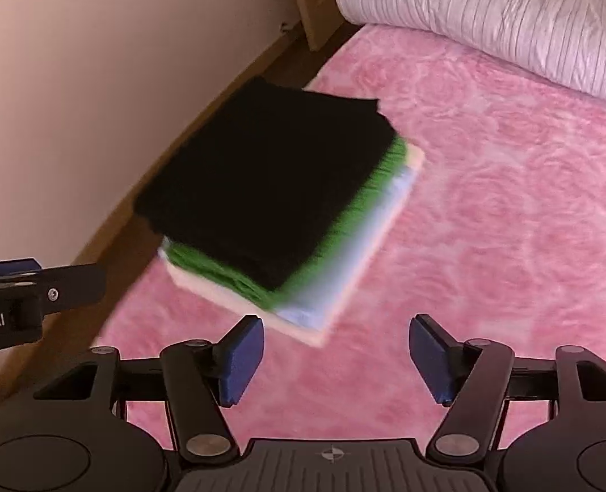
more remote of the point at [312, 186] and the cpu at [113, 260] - Not in frame.
pink bed cover pixel - [560, 226]
distance between the point at [334, 25] and the point at [43, 370] - 206.7 cm.
pixel of the rolled striped lilac duvet - [530, 6]
